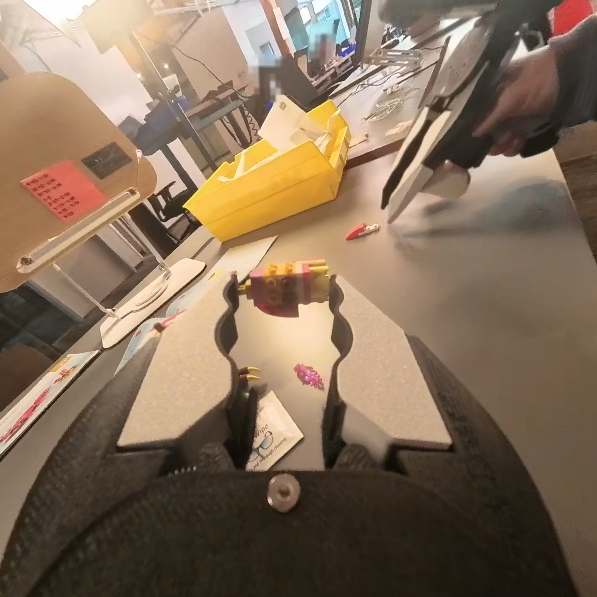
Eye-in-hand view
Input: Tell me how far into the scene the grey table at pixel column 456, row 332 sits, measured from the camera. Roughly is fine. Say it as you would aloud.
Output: Nineteen centimetres.
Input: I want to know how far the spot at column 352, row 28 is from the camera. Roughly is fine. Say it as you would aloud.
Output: Five hundred seven centimetres.
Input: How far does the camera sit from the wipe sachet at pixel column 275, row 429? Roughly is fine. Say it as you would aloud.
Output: Nineteen centimetres.
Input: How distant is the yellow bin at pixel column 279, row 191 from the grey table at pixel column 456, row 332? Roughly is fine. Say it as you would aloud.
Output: Thirty-seven centimetres.
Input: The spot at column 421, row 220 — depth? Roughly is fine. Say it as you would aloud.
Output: Thirty-one centimetres.
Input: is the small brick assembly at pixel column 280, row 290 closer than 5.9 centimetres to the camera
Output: No.
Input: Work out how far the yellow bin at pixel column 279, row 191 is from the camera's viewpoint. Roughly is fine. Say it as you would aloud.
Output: Forty-seven centimetres.
